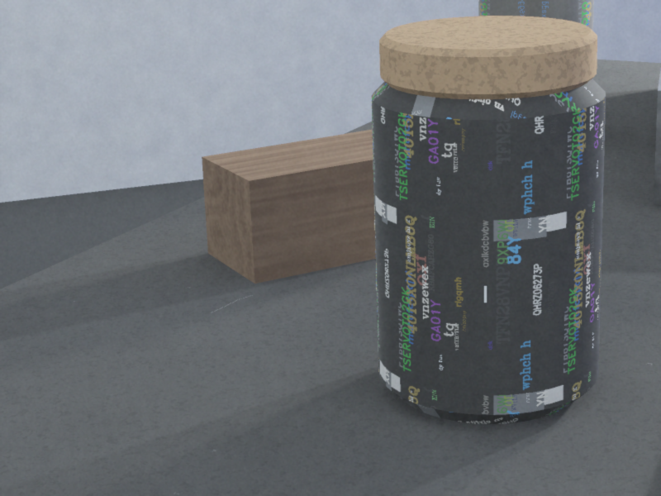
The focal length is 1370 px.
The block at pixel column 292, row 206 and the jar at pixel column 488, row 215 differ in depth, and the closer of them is the jar.
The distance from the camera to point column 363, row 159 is 59.2cm.
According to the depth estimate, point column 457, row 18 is 46.1cm from the camera.
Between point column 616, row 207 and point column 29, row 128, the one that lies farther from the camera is point column 29, row 128.
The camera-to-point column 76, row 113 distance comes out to 412.0cm.
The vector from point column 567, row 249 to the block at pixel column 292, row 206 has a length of 17.9cm.
